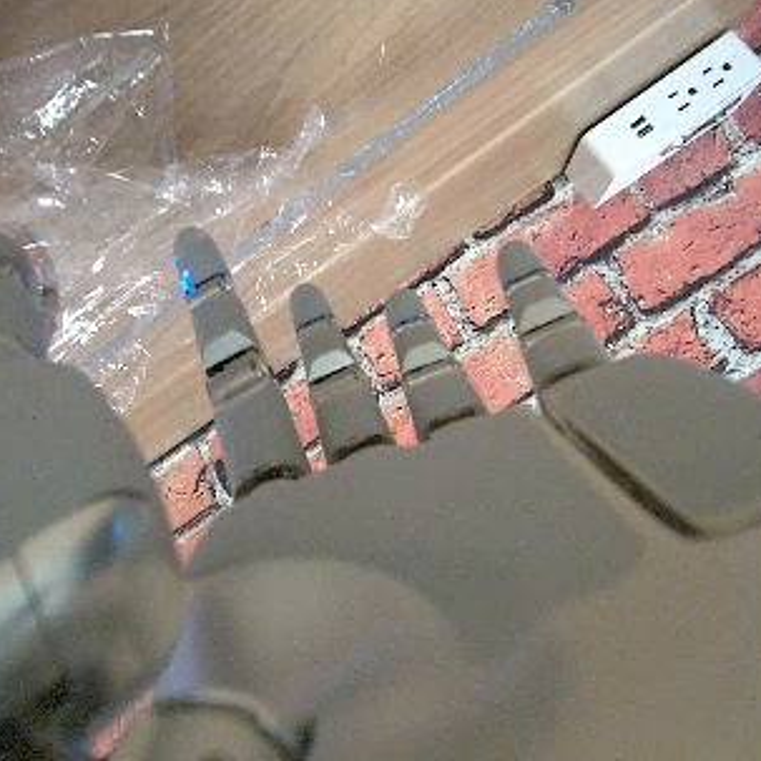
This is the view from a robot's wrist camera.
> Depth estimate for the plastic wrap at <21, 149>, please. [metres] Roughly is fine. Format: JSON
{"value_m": 0.16}
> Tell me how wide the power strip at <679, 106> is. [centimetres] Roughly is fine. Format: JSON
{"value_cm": 5}
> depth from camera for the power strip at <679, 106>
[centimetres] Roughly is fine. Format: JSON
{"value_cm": 44}
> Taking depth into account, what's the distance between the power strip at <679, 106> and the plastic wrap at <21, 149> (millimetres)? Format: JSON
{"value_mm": 486}
